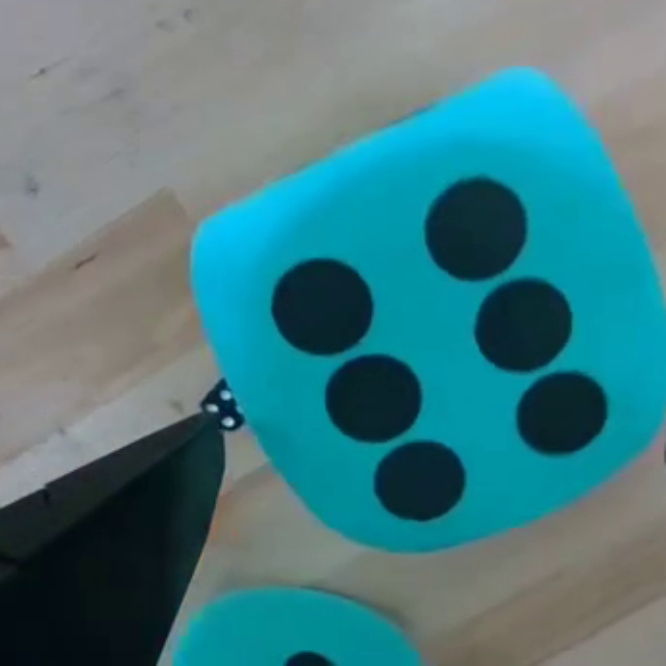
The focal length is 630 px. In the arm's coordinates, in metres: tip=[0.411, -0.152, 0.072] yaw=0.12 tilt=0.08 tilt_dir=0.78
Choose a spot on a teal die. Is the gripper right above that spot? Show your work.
Teal die: at (428, 287)
Spot straight below the gripper: (445, 420)
Offset right in the picture ≈ -0.003 m
Offset up in the picture ≈ 0.026 m
Picture right, in the arm's axes = (cos(yaw), sin(yaw)) = (cos(0.12), sin(0.12)) = (0.993, 0.120)
Picture up, in the arm's axes = (-sin(yaw), cos(yaw)) = (-0.120, 0.993)
Move = offset right · picture right + offset up · picture up = -0.003 · (0.993, 0.120) + 0.026 · (-0.120, 0.993) = (-0.006, 0.025) m
Target = tip + move = (0.411, -0.152) + (-0.006, 0.025) = (0.405, -0.127) m
Length of the move = √((-0.006)² + 0.025²) = 0.026 m
Lined up (within 0.02 m)? 0.026 ≥ 0.02, so no
